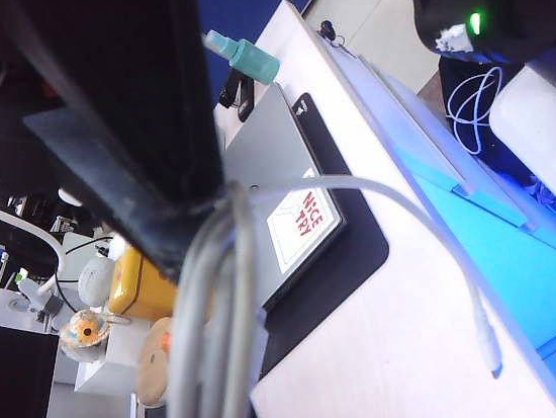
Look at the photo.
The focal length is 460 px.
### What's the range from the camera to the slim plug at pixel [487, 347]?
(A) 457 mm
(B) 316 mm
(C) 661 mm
(B) 316 mm

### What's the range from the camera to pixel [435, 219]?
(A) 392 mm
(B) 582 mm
(A) 392 mm

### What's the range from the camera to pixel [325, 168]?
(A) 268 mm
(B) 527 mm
(B) 527 mm

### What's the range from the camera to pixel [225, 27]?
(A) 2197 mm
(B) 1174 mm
(A) 2197 mm

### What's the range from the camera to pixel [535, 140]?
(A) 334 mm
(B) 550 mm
(A) 334 mm

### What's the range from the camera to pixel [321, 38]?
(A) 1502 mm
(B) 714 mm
(B) 714 mm

